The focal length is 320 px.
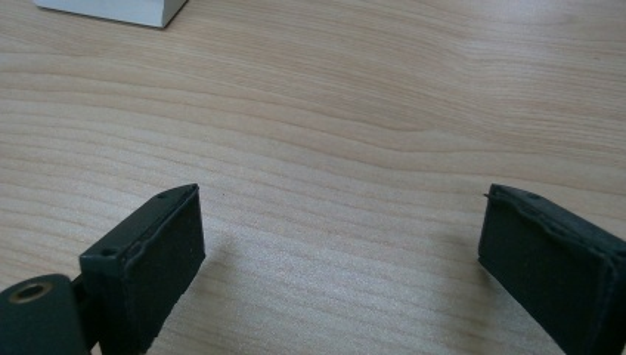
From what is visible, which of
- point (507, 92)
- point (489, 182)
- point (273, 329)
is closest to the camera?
point (273, 329)

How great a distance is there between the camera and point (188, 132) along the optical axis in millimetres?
132

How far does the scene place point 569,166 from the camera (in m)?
0.123

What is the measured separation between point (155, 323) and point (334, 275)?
2.18 inches

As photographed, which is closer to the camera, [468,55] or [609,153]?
[609,153]

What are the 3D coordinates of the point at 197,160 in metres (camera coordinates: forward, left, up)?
(0.126, 0.045, 0.007)

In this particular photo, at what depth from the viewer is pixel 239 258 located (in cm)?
10.7

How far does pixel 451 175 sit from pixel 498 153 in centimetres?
2.3

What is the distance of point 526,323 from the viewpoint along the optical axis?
97 millimetres

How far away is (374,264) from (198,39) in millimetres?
136

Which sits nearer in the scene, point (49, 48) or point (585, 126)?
point (585, 126)

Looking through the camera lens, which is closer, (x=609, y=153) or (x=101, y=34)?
(x=609, y=153)

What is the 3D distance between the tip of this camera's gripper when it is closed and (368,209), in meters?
0.013

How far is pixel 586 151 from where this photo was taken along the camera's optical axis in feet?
0.413

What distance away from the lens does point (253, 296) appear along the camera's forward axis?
0.101 m

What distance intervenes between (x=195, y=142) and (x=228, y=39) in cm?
6.3

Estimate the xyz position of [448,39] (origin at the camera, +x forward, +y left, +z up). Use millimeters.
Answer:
(157, -67, 68)

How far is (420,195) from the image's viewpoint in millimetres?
118

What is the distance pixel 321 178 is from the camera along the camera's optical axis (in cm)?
12.2

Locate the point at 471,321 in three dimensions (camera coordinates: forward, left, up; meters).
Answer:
(0.097, -0.048, -0.044)

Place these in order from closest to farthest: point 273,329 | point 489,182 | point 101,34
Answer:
point 273,329, point 489,182, point 101,34

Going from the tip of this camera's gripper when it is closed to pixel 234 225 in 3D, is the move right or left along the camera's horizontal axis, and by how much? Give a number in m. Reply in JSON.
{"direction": "left", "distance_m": 0.036}

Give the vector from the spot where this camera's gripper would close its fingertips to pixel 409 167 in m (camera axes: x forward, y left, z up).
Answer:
(0.011, -0.029, 0.010)

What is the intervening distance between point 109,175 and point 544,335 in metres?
0.157

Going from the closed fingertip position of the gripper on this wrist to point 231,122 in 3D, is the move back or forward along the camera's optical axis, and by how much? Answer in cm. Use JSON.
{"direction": "forward", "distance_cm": 2.2}

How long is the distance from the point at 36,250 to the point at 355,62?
145mm

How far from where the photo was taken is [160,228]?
0.067m
